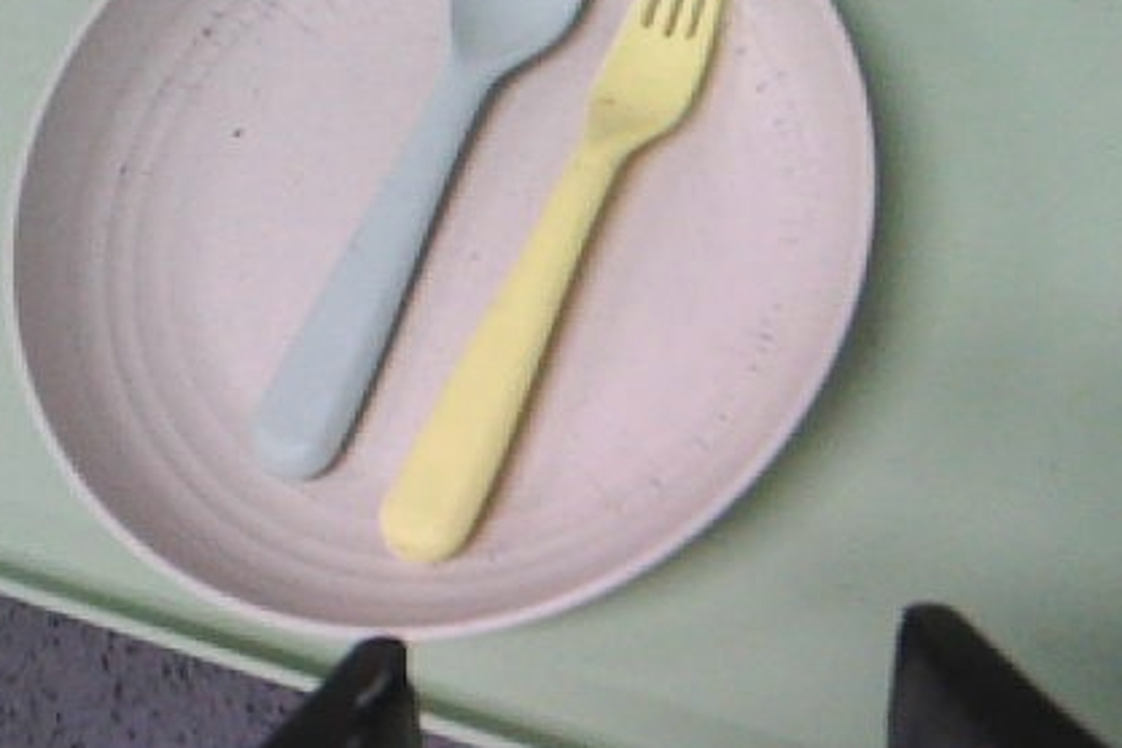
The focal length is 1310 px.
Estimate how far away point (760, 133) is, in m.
0.31
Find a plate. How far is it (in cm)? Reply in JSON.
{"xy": [232, 106], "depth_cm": 34.0}
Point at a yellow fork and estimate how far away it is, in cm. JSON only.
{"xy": [663, 47], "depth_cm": 31.3}
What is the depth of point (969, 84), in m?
0.31
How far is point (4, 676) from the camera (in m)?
0.30
